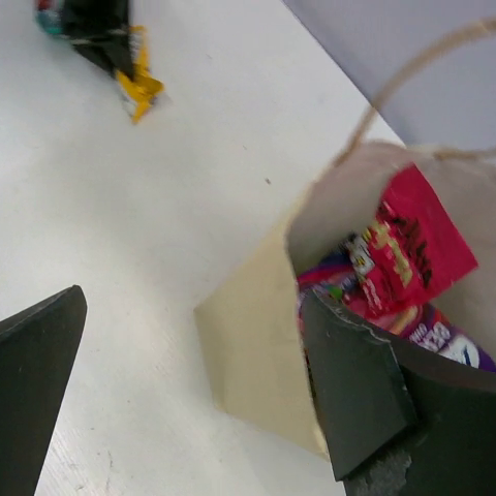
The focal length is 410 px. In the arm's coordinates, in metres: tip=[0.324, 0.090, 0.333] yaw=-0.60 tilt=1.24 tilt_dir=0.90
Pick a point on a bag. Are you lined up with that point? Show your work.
Bag: pixel (247, 320)
Going straight down, the gripper lands at: (148, 366)
Error right in the picture ≈ 0.059 m
Error up in the picture ≈ 0.018 m
Picture right, in the arm's axes = (cos(yaw), sin(yaw)) = (cos(-0.60), sin(-0.60)) = (0.825, -0.565)
Picture up, in the arm's axes = (-sin(yaw), cos(yaw)) = (0.565, 0.825)
Move = error right × picture right + error up × picture up = 0.059 × (0.825, -0.565) + 0.018 × (0.565, 0.825) = (0.059, -0.018) m
New position = tip + move = (0.324, 0.090) + (0.059, -0.018) = (0.383, 0.072) m
Distance to move = √(0.059² + (-0.018)²) = 0.062 m
Lined up (within 0.02 m)? 0.062 ≥ 0.02, so no
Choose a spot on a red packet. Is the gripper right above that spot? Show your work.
Red packet: pixel (410, 253)
Going straight down, the gripper lands at: (148, 366)
Error right in the picture ≈ 0.169 m
Error up in the picture ≈ 0.063 m
Picture right, in the arm's axes = (cos(yaw), sin(yaw)) = (cos(-0.60), sin(-0.60)) = (0.825, -0.565)
Picture up, in the arm's axes = (-sin(yaw), cos(yaw)) = (0.565, 0.825)
Move = error right × picture right + error up × picture up = 0.169 × (0.825, -0.565) + 0.063 × (0.565, 0.825) = (0.175, -0.044) m
New position = tip + move = (0.324, 0.090) + (0.175, -0.044) = (0.499, 0.046) m
Distance to move = √(0.175² + (-0.044)²) = 0.180 m
Lined up (within 0.02 m)? 0.180 ≥ 0.02, so no
